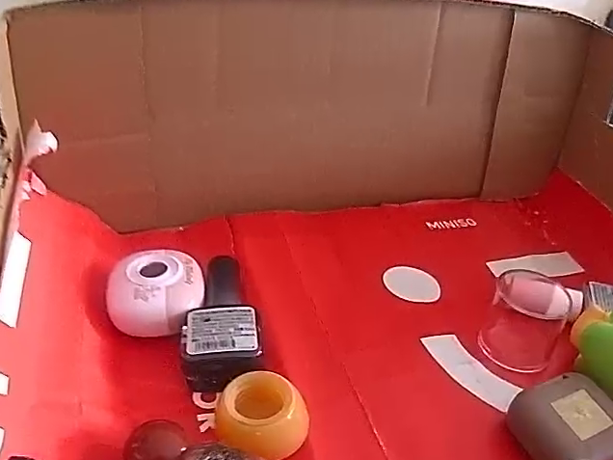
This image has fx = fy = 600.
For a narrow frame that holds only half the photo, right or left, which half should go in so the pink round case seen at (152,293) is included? left
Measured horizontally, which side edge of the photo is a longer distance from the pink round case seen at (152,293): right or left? right
